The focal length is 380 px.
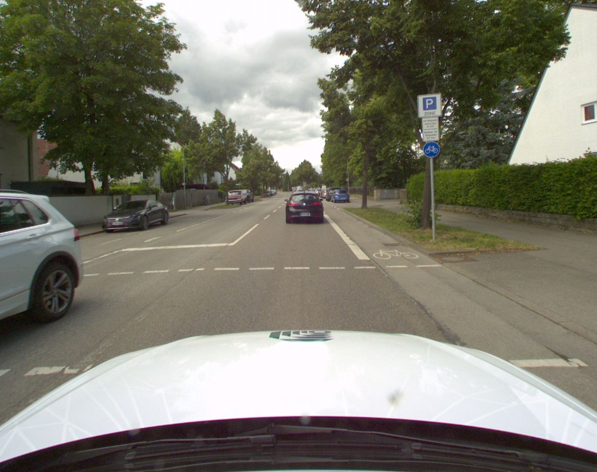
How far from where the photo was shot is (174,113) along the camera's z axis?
23.9m

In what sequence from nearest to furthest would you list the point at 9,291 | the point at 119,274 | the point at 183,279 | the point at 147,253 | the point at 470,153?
1. the point at 9,291
2. the point at 183,279
3. the point at 119,274
4. the point at 147,253
5. the point at 470,153

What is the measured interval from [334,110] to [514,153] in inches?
563

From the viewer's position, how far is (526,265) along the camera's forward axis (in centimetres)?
697

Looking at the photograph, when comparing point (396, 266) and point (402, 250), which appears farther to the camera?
point (402, 250)

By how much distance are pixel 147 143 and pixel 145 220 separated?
5.59 m

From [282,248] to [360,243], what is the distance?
2328 mm

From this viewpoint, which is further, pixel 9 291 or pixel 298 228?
pixel 298 228

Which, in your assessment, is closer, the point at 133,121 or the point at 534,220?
the point at 534,220

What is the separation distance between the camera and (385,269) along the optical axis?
719 cm

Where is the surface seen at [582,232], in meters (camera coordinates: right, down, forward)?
(7.59, -0.14, 10.25)

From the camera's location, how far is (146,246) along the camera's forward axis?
1139 cm

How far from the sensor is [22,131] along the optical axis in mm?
19447

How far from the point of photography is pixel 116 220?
16402 mm

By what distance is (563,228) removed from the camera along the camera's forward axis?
11114 millimetres

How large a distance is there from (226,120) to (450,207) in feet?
91.4

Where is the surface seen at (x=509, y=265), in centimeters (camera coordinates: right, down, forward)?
(382, 51, 700)

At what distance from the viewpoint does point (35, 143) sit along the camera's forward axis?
965 inches

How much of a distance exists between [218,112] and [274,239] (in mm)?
31687

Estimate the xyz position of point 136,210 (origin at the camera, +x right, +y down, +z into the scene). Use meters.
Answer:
(-7.62, -1.23, 17.63)

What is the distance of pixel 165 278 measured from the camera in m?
6.73

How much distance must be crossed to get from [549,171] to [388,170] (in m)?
27.9

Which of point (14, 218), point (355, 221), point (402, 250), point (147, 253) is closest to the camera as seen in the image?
point (14, 218)
